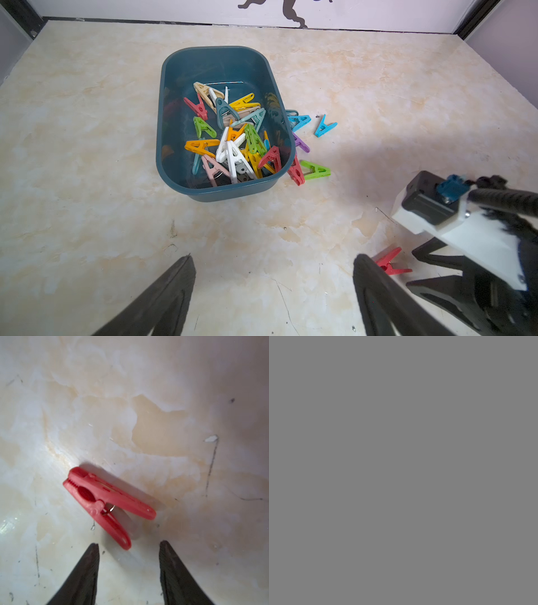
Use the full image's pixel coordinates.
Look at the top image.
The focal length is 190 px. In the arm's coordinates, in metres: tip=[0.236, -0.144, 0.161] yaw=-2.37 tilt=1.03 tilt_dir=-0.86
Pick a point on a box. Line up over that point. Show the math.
Box: pixel (172, 122)
Spot straight below the gripper: (256, 280)
Offset right in the image ≈ -0.127 m
Offset up in the image ≈ 0.176 m
Image right, in the arm's axes = (cos(yaw), sin(yaw)) = (cos(-2.37), sin(-2.37)) = (-0.717, -0.697)
Image up, in the arm's axes = (-sin(yaw), cos(yaw)) = (0.697, -0.717)
Move = offset right * image right + offset up * image up = -0.127 * (-0.717, -0.697) + 0.176 * (0.697, -0.717) = (0.214, -0.038) m
Target = tip + move = (0.236, -0.144) + (0.214, -0.038) = (0.450, -0.182) m
Distance to move = sqrt(0.214^2 + (-0.038)^2) = 0.217 m
Lined up before the move (within 0.02 m)? 0.217 >= 0.02, so no
